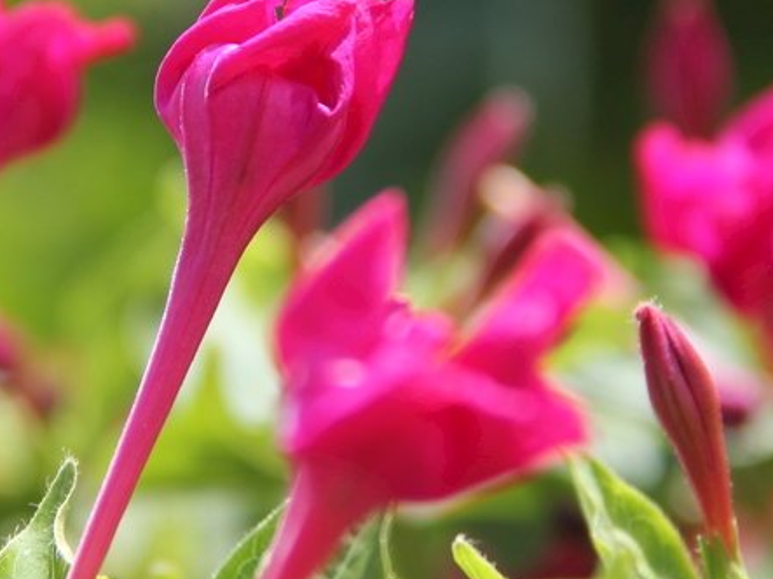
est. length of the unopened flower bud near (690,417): 0.8 in.
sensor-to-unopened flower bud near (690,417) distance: 6.5 in.
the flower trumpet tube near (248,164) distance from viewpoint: 6.2 in.
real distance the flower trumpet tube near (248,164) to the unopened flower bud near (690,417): 1.5 in.
